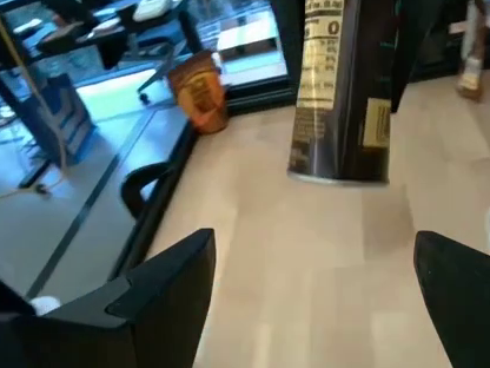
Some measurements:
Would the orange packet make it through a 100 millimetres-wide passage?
Yes.

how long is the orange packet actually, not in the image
111 millimetres.

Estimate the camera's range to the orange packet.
561 millimetres.

